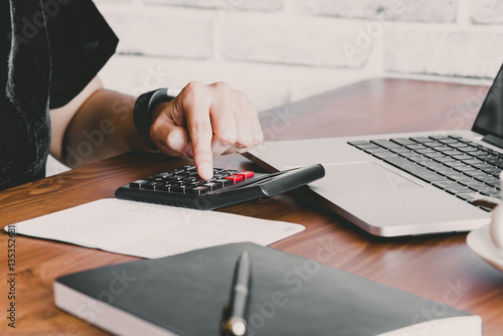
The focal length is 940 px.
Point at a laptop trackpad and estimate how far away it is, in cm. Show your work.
Pixel: (364, 178)
Edges: (326, 174), (422, 186)
Size in the image = √((422 − 326)² + (186 − 174)²) = 97 px
Real size ≈ 8.2 cm
Depth = focal length × real size ÷ size in the image = 940 × 8.2 ÷ 97 = 79.5 cm
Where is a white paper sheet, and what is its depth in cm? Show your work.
Pixel: (152, 228)
Edges: (11, 226), (301, 230)
Size in the image = √((301 − 11)² + (230 − 226)²) = 290 px
Real size ≈ 22.2 cm
Depth = focal length × real size ÷ size in the image = 940 × 22.2 ÷ 290 = 72.0 cm
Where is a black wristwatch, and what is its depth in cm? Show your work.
Pixel: (148, 110)
Edges: (139, 132), (161, 89)
Size in the image = √((161 − 139)² + (132 − 89)²) = 48 px
Real size ≈ 4.9 cm
Depth = focal length × real size ÷ size in the image = 940 × 4.9 ÷ 48 = 96.0 cm
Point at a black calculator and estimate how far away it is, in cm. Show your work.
Pixel: (216, 186)
Edges: (116, 194), (323, 174)
Size in the image = √((323 − 116)² + (194 − 174)²) = 208 px
Real size ≈ 17.1 cm
Depth = focal length × real size ÷ size in the image = 940 × 17.1 ÷ 208 = 77.3 cm
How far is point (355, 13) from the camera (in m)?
1.345
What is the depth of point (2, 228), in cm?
73.4
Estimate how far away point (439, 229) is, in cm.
70.0
